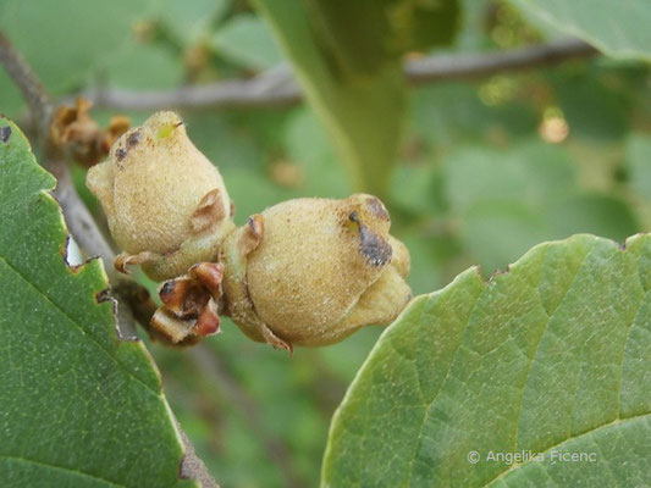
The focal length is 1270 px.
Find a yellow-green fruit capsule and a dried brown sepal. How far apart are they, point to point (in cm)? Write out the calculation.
Yellow-green fruit capsule: pixel (315, 270), depth ≈ 8.4 cm
Dried brown sepal: pixel (191, 304), depth ≈ 8.5 cm
Difference in the image plane ≈ 0.9 cm
Depth difference = 8.5 - 8.4 = 0.1 cm
Distance = sqrt(difference in the image plane^2 + depth difference^2) = sqrt(0.9^2 + 0.1^2) = 0.9 cm
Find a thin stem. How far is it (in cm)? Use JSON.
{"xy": [291, 90], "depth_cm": 18.1}
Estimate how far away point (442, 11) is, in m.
0.164
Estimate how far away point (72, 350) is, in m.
0.080
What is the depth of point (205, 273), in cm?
8.3
